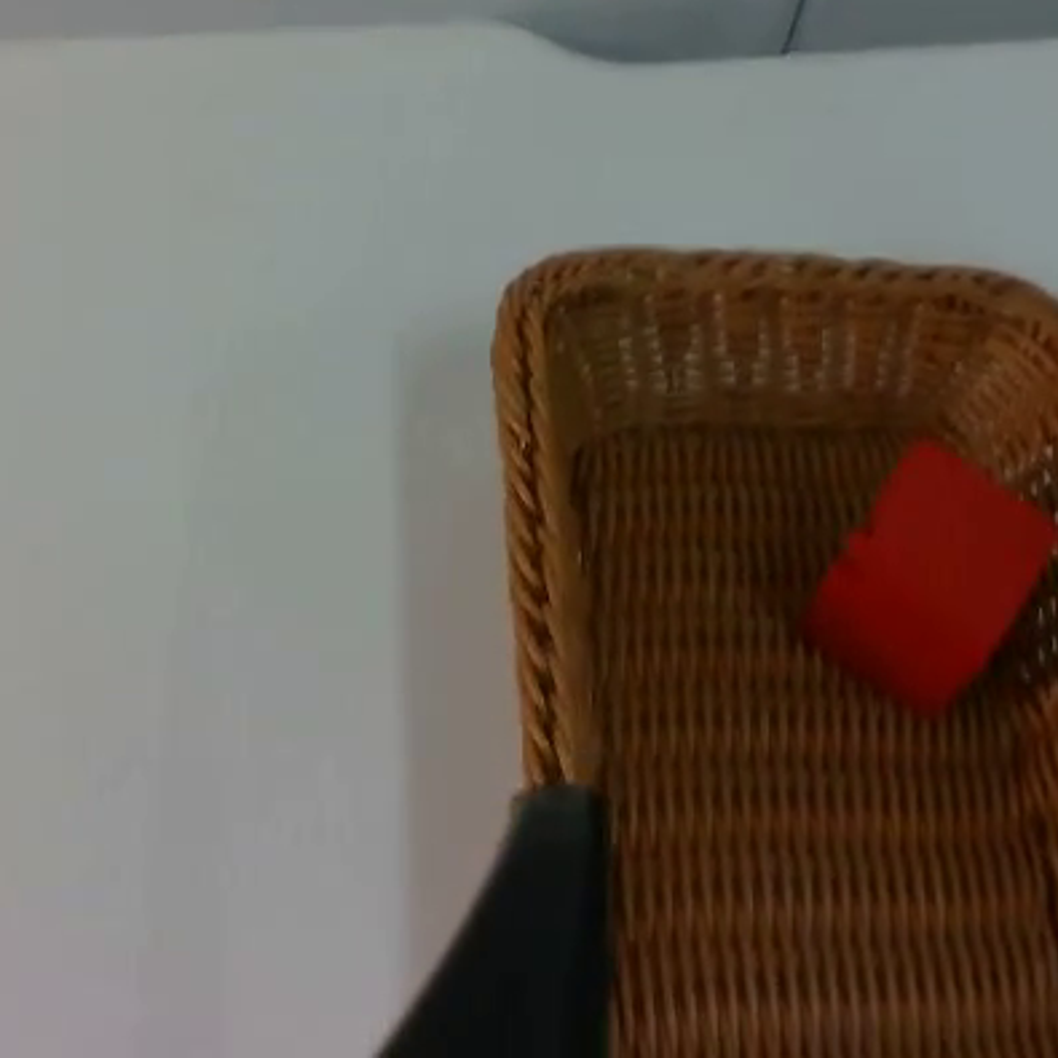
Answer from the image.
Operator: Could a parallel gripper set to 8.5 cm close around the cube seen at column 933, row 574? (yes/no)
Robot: Yes.
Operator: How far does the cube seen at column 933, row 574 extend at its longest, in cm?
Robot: About 7.0 cm.
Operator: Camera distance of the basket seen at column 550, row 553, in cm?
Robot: I'd say 43.9 cm.
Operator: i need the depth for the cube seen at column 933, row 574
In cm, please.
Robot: It's roughly 44.8 cm from the lens.
